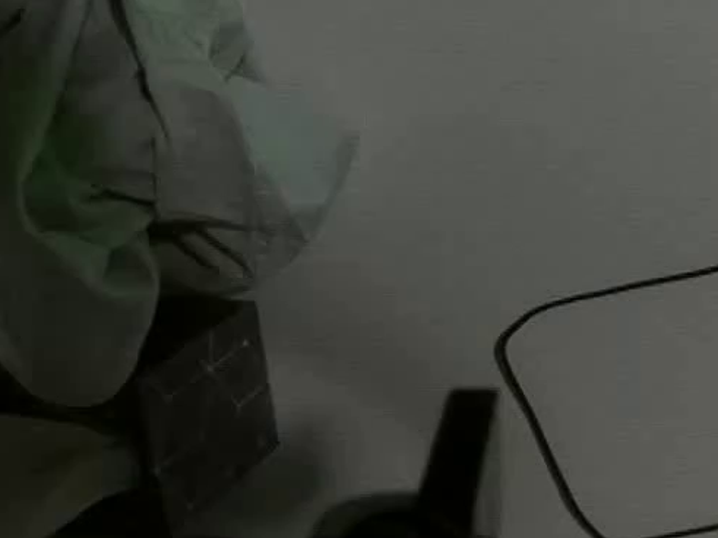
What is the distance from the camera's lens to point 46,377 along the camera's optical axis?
2.035 ft

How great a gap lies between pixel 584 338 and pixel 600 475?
10.1cm

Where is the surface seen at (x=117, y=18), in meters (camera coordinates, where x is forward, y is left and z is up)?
(0.576, 0.116, 0.124)

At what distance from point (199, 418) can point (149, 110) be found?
21.3 centimetres

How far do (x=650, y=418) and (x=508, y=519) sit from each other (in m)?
0.134

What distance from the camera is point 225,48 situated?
58.6 cm

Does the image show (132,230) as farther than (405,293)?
No

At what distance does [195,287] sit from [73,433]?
0.359ft

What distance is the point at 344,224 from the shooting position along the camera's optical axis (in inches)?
27.83

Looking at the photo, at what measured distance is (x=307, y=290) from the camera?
73.5 cm

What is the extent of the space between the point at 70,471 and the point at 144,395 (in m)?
0.057

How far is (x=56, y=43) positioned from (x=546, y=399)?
13.85 inches

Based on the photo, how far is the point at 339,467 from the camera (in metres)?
0.777

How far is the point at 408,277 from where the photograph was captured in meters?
0.701

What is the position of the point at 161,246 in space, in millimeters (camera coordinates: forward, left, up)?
(684, 115, 13)

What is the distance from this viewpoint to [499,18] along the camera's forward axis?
618mm

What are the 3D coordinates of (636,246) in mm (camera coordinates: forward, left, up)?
(631, -166, 14)

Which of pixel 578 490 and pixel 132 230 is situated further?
pixel 578 490

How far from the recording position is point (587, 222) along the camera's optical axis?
639mm

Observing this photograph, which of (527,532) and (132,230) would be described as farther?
(527,532)

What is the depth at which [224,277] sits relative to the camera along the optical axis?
0.677m
